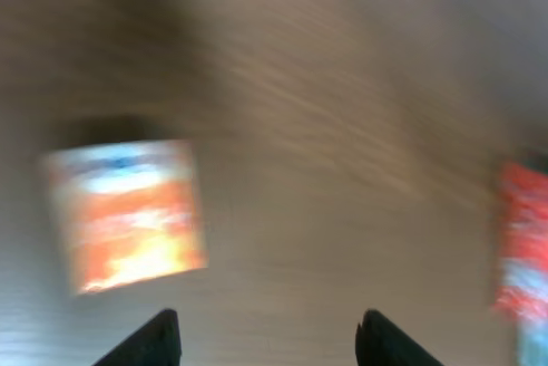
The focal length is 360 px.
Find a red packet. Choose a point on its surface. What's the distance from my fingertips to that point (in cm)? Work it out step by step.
Where the fingertips would meet: at (261, 330), depth ~ 9.5 cm
Red packet: at (120, 183), depth ~ 19.0 cm
Forward = object depth - fingertip depth = 19.0 - 9.5 = 9.5 cm
Right of the fingertips ~ -7.5 cm
Down from the fingertips ~ -4.3 cm
Total distance = sqrt(forward**2 + right**2 + down**2) = sqrt(9.5**2 + (-7.5)**2 + (-4.3)**2) = 12.8 cm
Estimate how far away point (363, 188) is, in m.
0.314
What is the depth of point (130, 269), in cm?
19.3
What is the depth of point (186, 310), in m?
0.236
